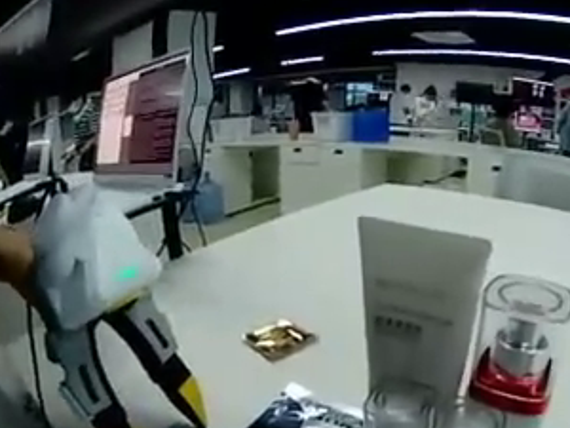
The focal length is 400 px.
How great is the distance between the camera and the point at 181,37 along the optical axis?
4.469 m

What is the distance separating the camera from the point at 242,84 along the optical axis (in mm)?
5834

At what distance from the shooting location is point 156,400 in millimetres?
342

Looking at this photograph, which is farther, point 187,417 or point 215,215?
point 215,215

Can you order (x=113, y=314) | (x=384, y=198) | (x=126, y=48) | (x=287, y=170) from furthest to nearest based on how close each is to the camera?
(x=126, y=48), (x=287, y=170), (x=384, y=198), (x=113, y=314)

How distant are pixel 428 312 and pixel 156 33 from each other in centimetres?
82.8

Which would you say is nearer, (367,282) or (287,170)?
(367,282)

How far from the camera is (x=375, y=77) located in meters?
5.671

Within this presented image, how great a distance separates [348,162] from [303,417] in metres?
2.685

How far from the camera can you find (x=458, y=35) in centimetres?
479.8

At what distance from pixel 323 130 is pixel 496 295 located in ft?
10.131

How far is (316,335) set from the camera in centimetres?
42.6

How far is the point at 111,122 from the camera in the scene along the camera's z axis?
2.733 ft

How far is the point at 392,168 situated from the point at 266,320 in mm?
2962

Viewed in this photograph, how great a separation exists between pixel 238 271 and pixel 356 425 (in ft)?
1.266

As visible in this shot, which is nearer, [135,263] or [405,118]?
[135,263]

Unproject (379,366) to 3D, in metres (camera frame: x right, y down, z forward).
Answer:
(0.042, 0.071, 0.173)

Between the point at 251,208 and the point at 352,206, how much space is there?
297.9cm

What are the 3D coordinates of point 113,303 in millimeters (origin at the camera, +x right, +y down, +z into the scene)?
(-101, 44, 212)

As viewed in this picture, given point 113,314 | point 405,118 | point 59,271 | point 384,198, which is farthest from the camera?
point 405,118

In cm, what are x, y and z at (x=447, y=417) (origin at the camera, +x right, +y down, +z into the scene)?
(6.2, 8.0, 13.4)

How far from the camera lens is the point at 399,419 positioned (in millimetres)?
140

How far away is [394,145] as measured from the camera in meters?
2.763
